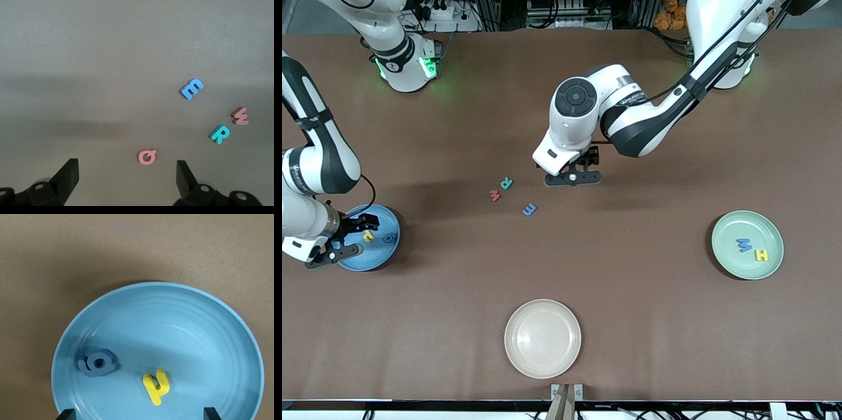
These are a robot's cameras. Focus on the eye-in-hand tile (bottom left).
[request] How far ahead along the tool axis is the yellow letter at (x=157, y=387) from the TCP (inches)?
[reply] 2.1 inches
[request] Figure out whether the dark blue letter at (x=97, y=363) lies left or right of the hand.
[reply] left
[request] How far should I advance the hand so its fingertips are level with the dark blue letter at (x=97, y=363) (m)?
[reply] 0.051 metres
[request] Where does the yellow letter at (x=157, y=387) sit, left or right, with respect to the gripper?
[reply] right
